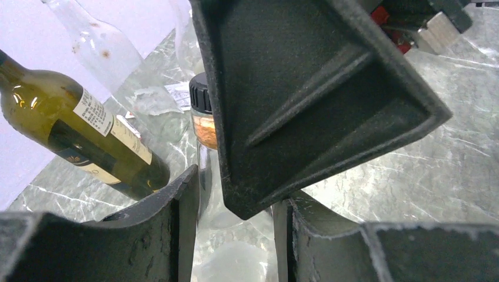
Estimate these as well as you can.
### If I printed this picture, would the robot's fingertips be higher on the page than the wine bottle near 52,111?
no

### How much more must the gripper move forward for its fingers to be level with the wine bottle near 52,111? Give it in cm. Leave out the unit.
9.5

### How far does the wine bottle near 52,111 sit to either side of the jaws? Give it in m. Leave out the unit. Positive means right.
-0.186

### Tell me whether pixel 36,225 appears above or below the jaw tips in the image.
below

